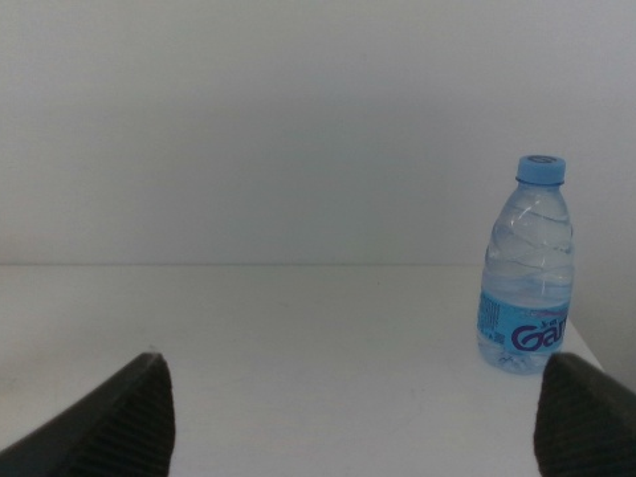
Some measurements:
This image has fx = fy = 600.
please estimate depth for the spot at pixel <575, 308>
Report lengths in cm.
around 67.2 cm
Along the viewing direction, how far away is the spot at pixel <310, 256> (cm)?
around 65.9 cm
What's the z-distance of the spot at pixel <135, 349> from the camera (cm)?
around 49.6 cm
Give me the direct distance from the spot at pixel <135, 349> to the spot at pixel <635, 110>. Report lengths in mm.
around 515 mm
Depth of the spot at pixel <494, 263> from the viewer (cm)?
around 45.0 cm
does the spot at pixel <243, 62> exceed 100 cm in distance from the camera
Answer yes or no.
no
